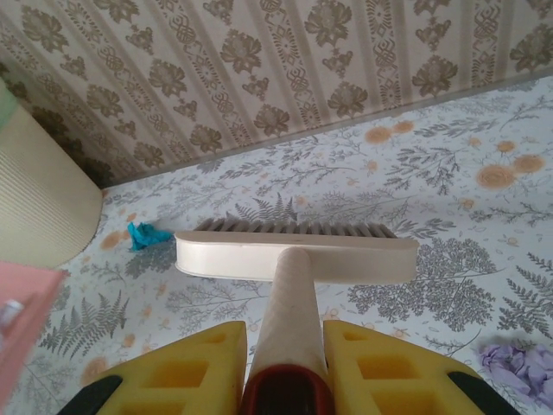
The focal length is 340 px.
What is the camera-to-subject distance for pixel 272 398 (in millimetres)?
74

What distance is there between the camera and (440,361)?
0.07 meters

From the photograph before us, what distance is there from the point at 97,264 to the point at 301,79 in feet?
1.55

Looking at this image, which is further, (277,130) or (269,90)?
(277,130)

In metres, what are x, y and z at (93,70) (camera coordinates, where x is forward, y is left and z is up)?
(0.574, 0.319, 0.235)

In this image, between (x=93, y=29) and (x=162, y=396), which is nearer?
(x=162, y=396)

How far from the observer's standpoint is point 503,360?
0.939 feet

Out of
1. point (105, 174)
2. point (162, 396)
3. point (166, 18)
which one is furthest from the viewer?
point (105, 174)

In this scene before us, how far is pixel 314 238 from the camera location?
0.673 ft

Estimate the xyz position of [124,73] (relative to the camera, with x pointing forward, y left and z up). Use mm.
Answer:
(576, 265, 229)

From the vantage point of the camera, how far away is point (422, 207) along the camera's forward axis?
1.394 ft

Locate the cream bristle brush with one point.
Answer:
(298,254)

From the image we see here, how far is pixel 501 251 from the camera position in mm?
356

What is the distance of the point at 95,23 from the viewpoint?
0.52 metres

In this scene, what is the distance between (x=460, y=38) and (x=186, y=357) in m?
0.58

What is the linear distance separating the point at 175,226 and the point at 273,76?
301 mm

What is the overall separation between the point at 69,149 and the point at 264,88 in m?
0.45

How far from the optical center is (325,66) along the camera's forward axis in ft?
1.78
